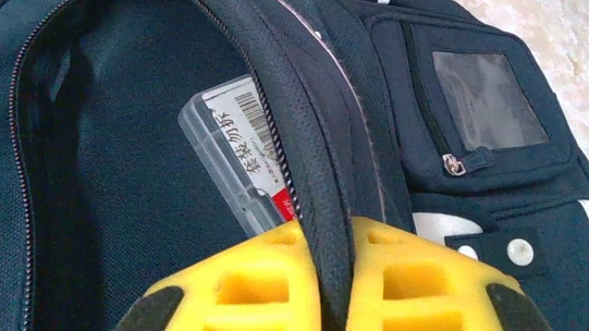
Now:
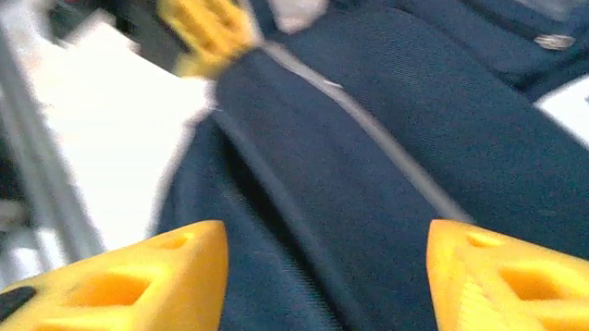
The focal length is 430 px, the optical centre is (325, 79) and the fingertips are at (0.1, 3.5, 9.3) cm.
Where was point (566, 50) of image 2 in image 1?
[456, 180]
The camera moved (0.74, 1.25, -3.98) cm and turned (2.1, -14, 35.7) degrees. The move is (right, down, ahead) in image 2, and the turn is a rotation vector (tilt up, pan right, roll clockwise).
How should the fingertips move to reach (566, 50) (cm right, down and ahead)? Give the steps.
In image 1: (456, 180)
Lens distortion: small
With the camera's turn undone = (456, 180) rotated by (-2.1, 14, -35.7) degrees = (624, 66)
Disparity in x = 624 - 566 = 58 px
Pixels from centre = 624 - 325 = 299 px
Depth = (focal length * move right - pixels from centre * move ahead) / disparity = (430 * 0.74 - 299 * (-3.98)) / 58 = (318.2 - (-1190.02)) / 58 = 1508.22 / 58 = 26.0 cm
Right of the camera = (x - centre x) * depth / focal length = (566 - 325) * 26.0 / 430 = 14.6 cm
Down from the camera = (y - centre y) * depth / focal length = (50 - 79) * 26.0 / 430 = -1.8 cm
Offset = (right, down, depth) - fingertips = (14.6, -1.8, 26.0) - (0.1, 3.5, 9.3) = (14.5, -5.3, 16.7) cm
Between the fingers? no
